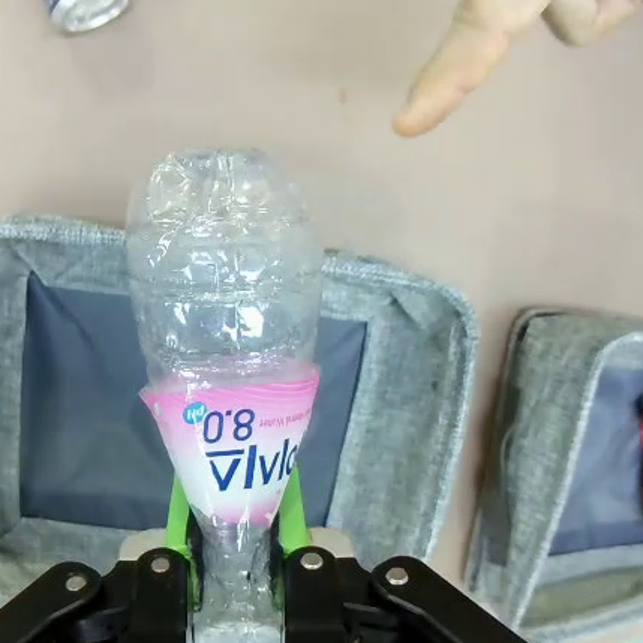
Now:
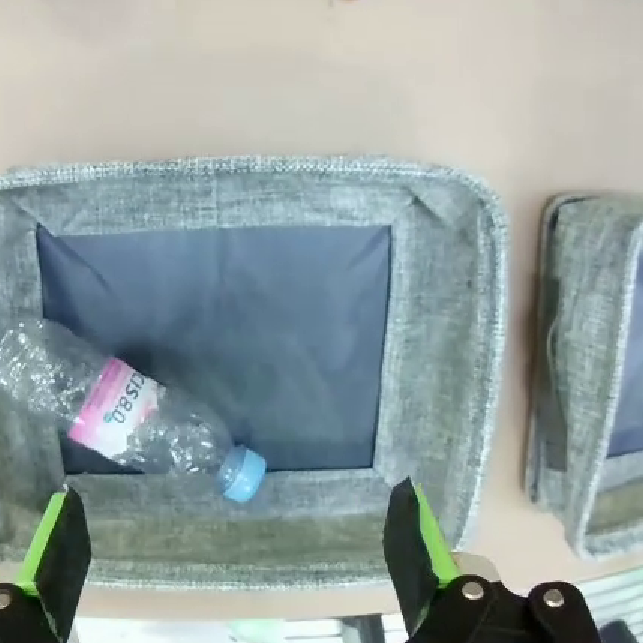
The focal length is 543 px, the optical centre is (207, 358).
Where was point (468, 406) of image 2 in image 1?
[420, 500]
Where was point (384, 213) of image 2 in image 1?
[362, 310]
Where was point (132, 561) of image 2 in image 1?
hidden
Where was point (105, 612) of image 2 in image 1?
out of view
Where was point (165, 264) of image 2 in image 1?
hidden
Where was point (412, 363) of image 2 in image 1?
[370, 452]
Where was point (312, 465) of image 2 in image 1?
hidden
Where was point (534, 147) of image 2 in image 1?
[514, 260]
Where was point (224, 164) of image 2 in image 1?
hidden
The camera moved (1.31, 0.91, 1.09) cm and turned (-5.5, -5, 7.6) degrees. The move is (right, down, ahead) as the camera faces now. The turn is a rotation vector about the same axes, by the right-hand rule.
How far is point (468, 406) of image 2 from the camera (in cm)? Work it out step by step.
Match in image 1: (420, 500)
Lens distortion: too large to triangulate
Depth by eye ≈ 26.3 cm
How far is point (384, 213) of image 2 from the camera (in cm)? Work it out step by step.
Match in image 1: (362, 310)
Lens distortion: too large to triangulate
Depth by eye ≈ 28.8 cm
